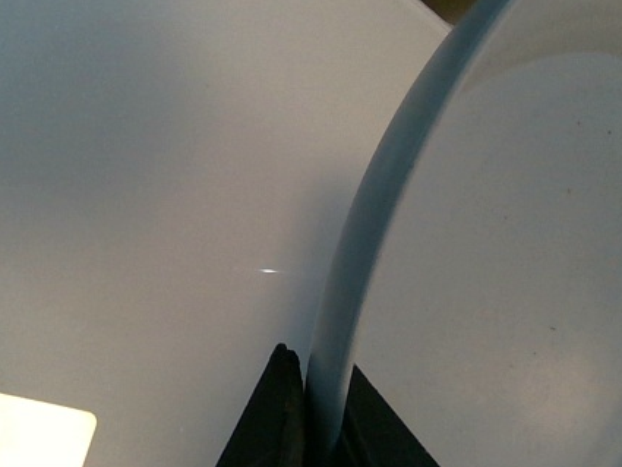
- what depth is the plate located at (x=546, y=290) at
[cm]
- The plate located at (x=546, y=290) sits 14.6 centimeters from the camera.
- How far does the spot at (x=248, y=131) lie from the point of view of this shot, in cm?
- The distance from the camera to the spot at (x=248, y=131) is 44.8 centimeters.
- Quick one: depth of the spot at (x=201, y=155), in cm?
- From the lens, the spot at (x=201, y=155) is about 42.0 centimeters away.
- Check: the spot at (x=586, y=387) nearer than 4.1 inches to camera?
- nope
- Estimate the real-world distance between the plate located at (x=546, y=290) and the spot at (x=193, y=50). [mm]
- A straight line from the plate located at (x=546, y=290) to the spot at (x=193, y=50) would be 344 millimeters long.
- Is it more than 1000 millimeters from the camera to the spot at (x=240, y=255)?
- nope
